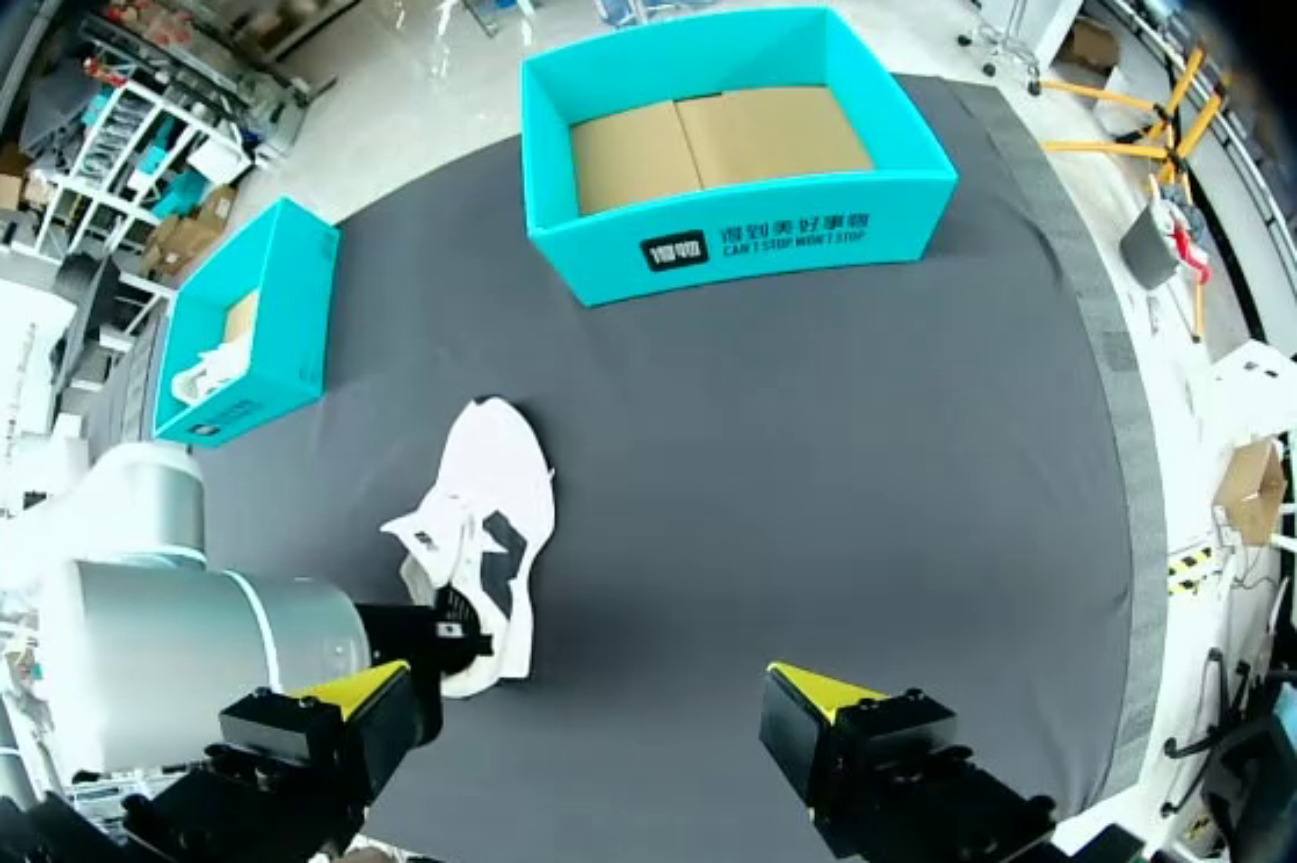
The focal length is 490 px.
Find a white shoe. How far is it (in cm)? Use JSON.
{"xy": [479, 527], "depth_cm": 43.4}
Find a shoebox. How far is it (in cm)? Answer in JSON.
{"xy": [718, 144], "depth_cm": 45.0}
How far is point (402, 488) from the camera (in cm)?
54.6
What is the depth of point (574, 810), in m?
0.450
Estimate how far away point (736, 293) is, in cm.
44.0
